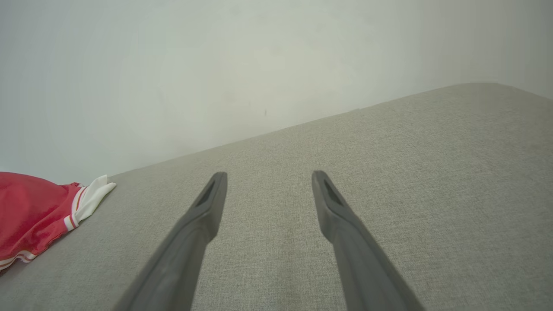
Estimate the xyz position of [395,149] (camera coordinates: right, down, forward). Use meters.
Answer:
(0.153, -0.030, 0.271)

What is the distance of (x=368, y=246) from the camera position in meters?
0.07

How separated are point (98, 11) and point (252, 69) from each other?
0.41m

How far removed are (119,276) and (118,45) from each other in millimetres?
591

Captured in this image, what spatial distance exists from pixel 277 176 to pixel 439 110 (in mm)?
272

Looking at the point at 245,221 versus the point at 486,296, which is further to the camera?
the point at 245,221

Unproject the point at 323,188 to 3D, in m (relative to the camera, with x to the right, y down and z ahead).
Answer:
(0.021, 0.007, 0.096)

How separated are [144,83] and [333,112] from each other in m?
0.54

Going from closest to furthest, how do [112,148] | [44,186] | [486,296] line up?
[486,296] → [44,186] → [112,148]

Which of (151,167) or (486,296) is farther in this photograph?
(151,167)

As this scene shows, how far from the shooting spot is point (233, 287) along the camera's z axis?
19.4 centimetres

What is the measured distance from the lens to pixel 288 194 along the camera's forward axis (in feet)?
0.86

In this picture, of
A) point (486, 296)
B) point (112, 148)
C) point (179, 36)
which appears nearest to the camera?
point (486, 296)

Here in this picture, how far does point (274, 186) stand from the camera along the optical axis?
28.4 cm

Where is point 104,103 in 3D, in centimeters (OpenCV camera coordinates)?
(-52.8, -21.1, 62.5)

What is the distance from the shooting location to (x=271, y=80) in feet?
1.83

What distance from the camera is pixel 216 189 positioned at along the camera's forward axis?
0.10 m

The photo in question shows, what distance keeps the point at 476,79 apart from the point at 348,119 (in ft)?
1.34

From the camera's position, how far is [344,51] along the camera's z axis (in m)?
0.51

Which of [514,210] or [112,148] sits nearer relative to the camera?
[514,210]

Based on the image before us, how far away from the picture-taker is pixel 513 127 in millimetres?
244

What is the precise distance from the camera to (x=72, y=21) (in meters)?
0.51

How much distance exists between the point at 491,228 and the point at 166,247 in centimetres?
23.0
